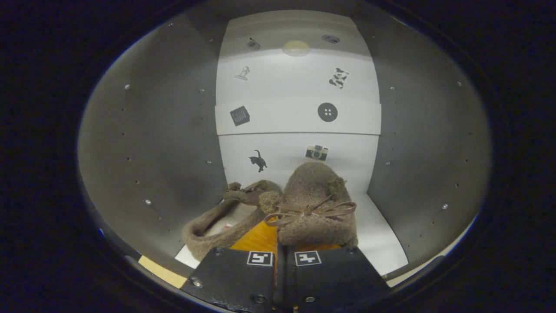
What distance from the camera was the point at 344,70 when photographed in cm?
20.1

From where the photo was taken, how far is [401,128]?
0.540 feet

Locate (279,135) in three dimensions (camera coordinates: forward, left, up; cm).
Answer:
(26.6, 0.7, 5.8)

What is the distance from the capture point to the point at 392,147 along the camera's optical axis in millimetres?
197

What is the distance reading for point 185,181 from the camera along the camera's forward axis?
0.188 meters

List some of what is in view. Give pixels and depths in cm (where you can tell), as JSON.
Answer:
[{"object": "white shoe cabinet", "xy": [299, 152], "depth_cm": 27.4}, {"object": "thin leather bow", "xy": [315, 208]}]

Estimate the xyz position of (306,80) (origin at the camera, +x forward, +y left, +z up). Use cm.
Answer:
(22.1, -4.5, 17.4)

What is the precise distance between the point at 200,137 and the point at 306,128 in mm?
197

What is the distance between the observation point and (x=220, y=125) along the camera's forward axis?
0.898ft

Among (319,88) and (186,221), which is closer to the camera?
(186,221)

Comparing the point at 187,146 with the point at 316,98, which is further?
the point at 316,98

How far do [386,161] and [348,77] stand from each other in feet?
0.657

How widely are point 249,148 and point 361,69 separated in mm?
305

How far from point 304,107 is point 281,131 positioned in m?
0.068

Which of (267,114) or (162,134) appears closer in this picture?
(162,134)

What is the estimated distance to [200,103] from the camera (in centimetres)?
21.0

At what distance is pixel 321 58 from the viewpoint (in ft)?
0.651

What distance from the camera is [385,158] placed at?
8.67 inches
